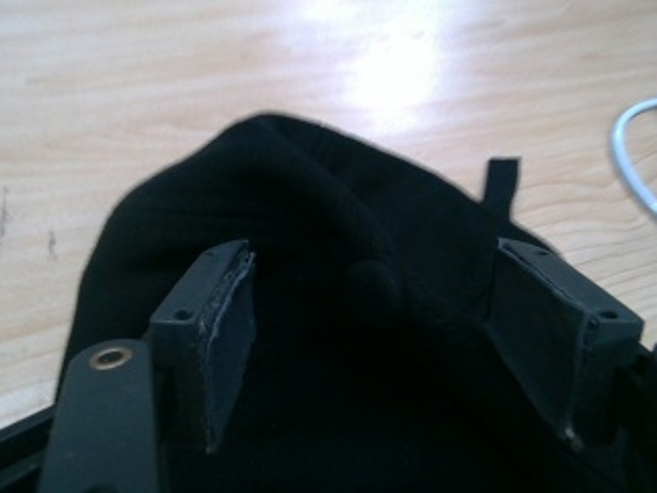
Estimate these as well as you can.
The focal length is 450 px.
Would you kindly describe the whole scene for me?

A dark gripper reaches in from the bottom of the view, with a black fabric item between and beyond its jaws. The item rests on a light surface with a wood grain, which has a bright reflection near the top. Part of a pale, curved cable can be seen at the right edge.

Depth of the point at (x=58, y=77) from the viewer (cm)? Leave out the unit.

25.5

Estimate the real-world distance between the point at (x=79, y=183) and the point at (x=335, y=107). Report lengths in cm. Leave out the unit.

14.5

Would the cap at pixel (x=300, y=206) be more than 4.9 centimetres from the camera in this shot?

Yes

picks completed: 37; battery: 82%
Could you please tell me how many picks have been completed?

37 picks

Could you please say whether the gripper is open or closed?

It is open.

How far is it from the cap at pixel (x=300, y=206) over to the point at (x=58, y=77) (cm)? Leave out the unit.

22.4

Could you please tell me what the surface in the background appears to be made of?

Wood, or a wood-look material

